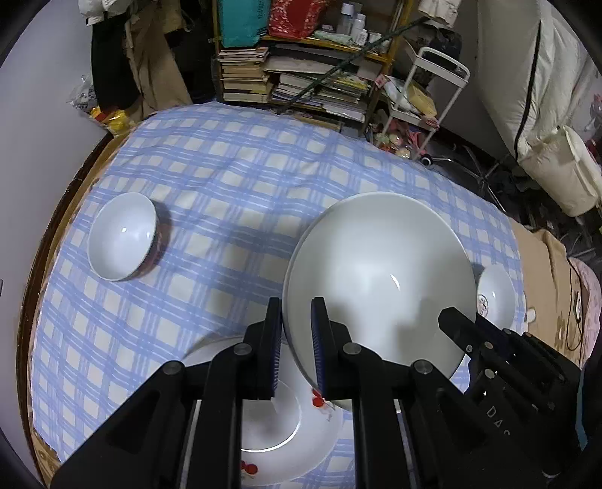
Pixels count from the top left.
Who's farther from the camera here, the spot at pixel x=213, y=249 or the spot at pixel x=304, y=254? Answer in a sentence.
The more distant is the spot at pixel x=213, y=249.

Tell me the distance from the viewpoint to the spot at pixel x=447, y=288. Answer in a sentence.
The spot at pixel x=447, y=288 sits about 14.9 centimeters away.

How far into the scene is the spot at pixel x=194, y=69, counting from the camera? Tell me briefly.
74.2 centimeters.

